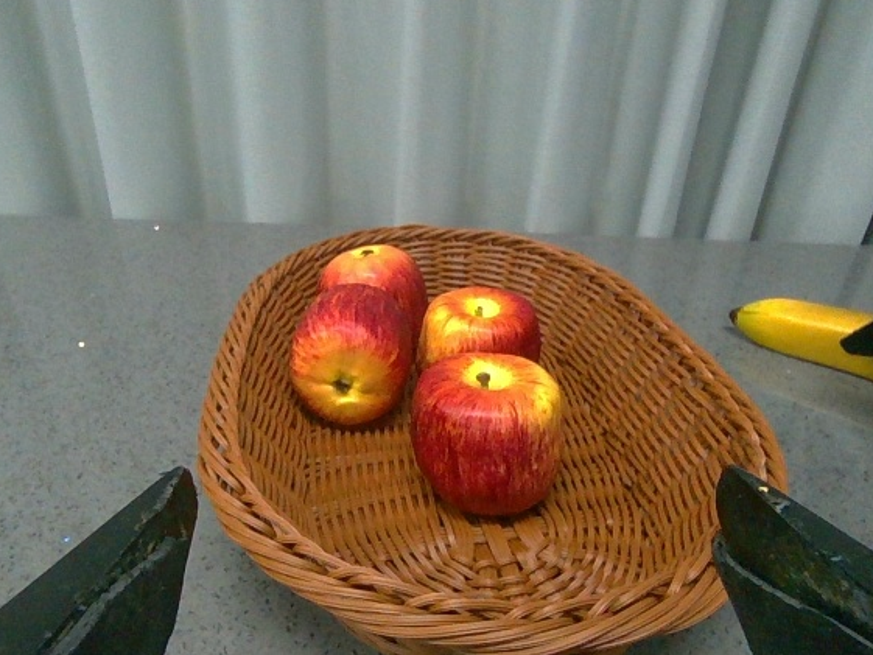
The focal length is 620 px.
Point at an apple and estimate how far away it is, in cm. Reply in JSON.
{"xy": [486, 408], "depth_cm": 25.7}
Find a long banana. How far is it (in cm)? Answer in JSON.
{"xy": [806, 330], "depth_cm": 42.7}
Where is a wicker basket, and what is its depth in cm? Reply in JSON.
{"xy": [486, 605], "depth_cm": 17.7}
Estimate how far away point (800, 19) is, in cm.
56.1
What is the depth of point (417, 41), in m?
0.577
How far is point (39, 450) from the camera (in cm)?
33.7
